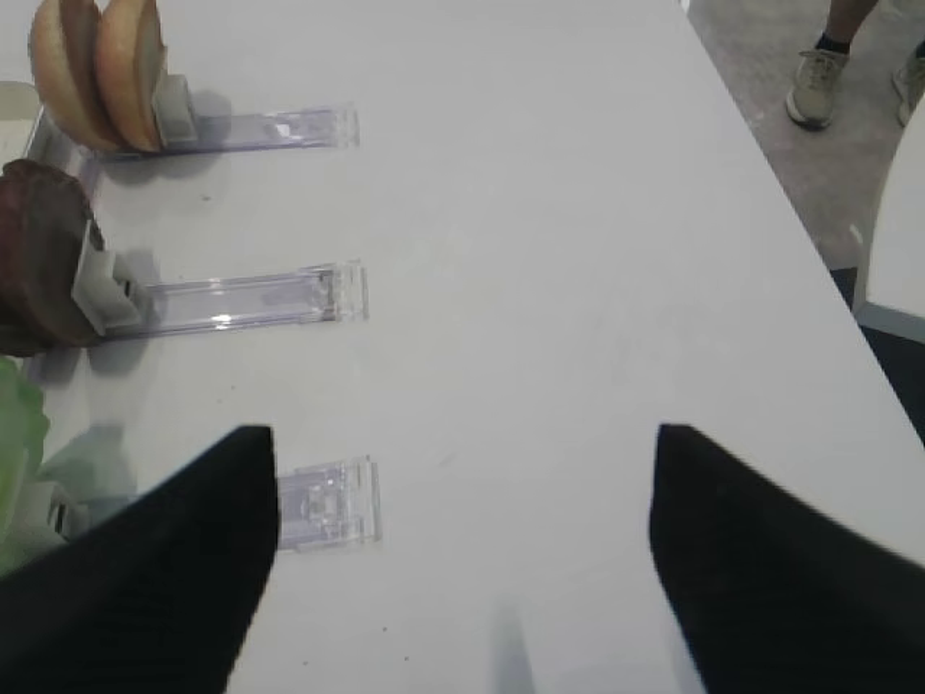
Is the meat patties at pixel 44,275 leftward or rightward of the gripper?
left

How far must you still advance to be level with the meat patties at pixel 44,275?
17.5 cm

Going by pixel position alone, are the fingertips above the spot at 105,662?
yes

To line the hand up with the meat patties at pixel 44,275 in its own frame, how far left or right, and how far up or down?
17.1 cm to the left / 2.0 cm down

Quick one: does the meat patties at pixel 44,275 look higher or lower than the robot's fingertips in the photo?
higher

